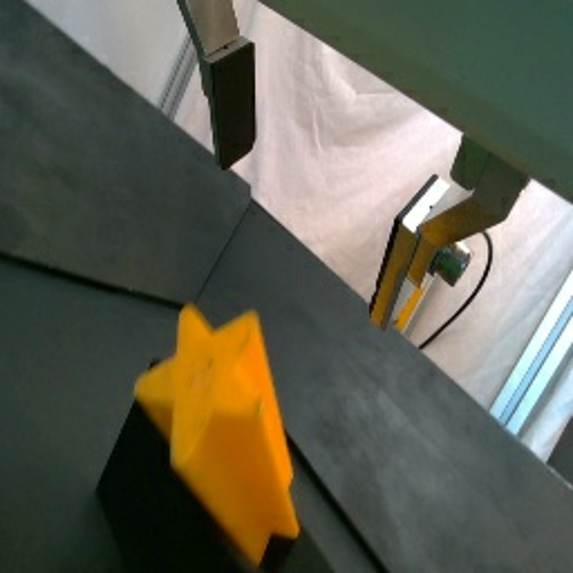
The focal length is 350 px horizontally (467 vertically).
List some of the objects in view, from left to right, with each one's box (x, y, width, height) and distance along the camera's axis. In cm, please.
black block: [98, 403, 233, 170], 18.7 cm
yellow star-shaped block: [134, 307, 166, 257], 13.2 cm

